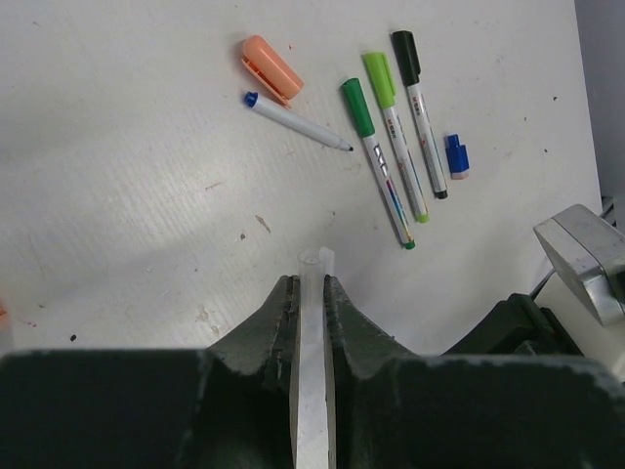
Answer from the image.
**From the camera's view, is it untrue that the orange cap located at [261, 59] is not to the left of the blue cap located at [456, 151]?
[A] no [B] yes**
B

**If the robot collected items in top-down order as shown in the photo, which of the blue cap located at [456, 151] or the orange cap located at [261, 59] would be collected earlier?
[A] the orange cap [B] the blue cap**
A

**Which horizontal direction in the camera image points from the orange cap located at [261, 59] toward the blue cap located at [456, 151]: left or right?
[A] right [B] left**
A

**Suppose the gripper picks items starting from the bottom of the frame and working up. Which of the blue cap located at [456, 151] or the orange cap located at [261, 59] does it pick first?
[A] the orange cap [B] the blue cap**
B

